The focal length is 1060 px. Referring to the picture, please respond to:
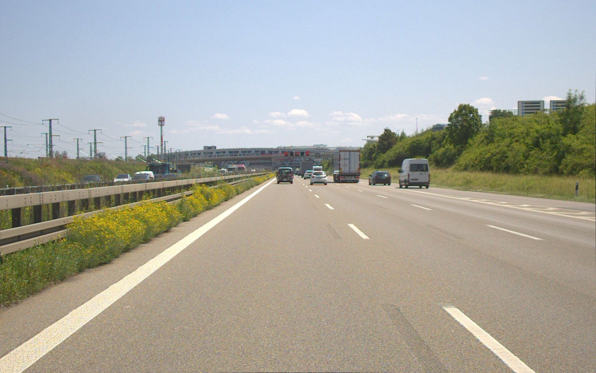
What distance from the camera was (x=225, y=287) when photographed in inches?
528

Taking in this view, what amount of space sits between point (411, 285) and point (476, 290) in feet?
3.24

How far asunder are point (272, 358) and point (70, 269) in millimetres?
6635

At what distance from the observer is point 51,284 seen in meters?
13.1

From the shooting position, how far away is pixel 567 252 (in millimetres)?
18930

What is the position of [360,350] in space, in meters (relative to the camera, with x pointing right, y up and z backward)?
(0.54, -1.38, -8.81)

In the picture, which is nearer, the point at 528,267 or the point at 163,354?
the point at 163,354

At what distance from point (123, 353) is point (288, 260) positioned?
8.66 meters

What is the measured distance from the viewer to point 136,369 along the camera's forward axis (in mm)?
7886

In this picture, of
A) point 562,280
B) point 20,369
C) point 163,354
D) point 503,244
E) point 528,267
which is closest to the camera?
point 20,369

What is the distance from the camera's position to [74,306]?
11.4 meters

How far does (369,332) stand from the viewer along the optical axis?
9.72m

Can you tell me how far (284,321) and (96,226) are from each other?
7306mm

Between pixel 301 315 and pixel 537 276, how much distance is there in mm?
5249

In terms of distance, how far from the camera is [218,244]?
2059 cm

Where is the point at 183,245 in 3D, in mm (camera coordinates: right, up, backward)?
(-2145, -1186, -20312)

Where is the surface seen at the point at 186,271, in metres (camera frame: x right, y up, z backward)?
(-1.59, -1.28, -15.42)

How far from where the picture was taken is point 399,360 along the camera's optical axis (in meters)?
8.43

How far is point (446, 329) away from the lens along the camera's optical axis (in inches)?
391

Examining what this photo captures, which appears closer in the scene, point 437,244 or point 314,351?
point 314,351

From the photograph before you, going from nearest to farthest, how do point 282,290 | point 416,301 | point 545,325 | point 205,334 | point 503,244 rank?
point 205,334 < point 545,325 < point 416,301 < point 282,290 < point 503,244

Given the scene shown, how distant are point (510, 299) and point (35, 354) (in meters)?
5.88

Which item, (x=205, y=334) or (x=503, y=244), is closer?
(x=205, y=334)
